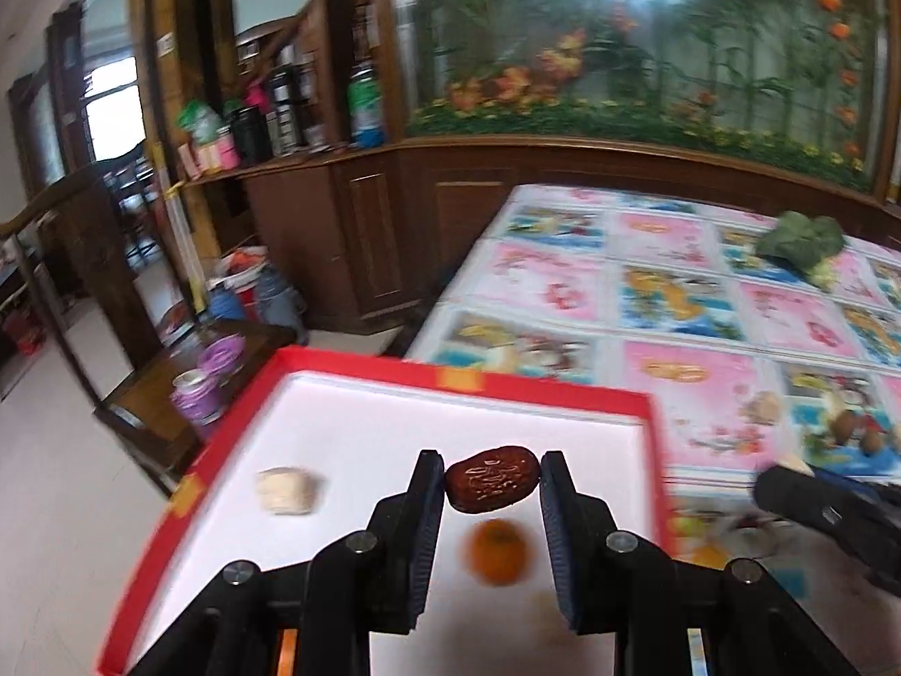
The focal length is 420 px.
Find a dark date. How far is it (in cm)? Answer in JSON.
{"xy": [492, 480], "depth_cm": 11.2}
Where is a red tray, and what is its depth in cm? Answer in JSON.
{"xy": [645, 438], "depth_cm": 24.9}
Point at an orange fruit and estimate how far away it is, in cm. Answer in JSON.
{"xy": [496, 550], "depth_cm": 17.3}
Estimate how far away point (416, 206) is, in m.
1.43
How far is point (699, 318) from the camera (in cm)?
37.2
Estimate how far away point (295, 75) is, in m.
1.30
